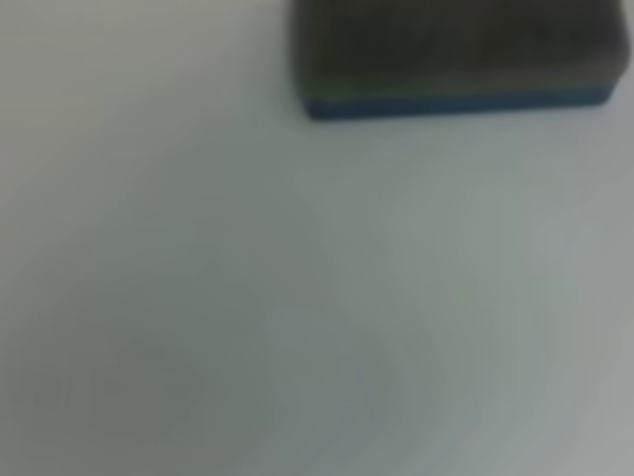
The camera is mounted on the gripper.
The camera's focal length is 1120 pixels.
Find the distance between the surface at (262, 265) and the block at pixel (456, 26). around 89 mm
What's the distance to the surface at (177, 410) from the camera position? around 285 mm
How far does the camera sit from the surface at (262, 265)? around 306 mm
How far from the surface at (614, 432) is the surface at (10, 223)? around 171 mm
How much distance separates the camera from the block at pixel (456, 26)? around 324 mm
